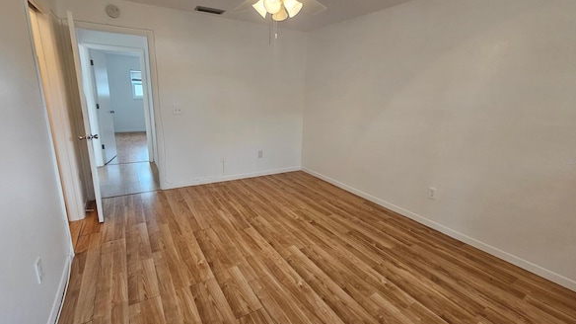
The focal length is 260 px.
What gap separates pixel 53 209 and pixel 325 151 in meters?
3.31

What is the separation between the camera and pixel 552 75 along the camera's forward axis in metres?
1.91

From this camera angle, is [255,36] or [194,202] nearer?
[194,202]

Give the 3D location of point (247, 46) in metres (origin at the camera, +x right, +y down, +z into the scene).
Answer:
(-0.60, -1.67, 3.77)

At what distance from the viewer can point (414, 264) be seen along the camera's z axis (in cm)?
219

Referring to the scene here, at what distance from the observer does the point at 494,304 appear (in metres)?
1.79

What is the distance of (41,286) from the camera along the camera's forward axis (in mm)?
1399

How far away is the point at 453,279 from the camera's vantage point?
6.66 feet

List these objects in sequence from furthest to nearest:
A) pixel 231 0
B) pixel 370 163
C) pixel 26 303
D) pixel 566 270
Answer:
pixel 370 163, pixel 231 0, pixel 566 270, pixel 26 303

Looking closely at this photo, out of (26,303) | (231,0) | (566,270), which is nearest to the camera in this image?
(26,303)

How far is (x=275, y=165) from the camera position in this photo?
4536 mm

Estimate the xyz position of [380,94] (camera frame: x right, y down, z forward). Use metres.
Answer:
(1.12, -0.82, 3.17)

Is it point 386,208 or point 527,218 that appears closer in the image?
point 527,218

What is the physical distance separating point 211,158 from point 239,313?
102 inches

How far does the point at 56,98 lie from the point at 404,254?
3545 mm

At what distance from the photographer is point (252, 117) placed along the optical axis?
4.08 meters

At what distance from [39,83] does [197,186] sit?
7.31ft

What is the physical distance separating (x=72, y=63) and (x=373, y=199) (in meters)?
3.88

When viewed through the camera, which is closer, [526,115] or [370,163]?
[526,115]

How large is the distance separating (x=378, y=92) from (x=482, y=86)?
1.10 m

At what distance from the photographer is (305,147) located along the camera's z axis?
15.3 ft

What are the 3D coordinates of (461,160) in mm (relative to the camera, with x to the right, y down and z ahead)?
(1643, -14, 2505)

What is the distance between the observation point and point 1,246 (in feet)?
3.45
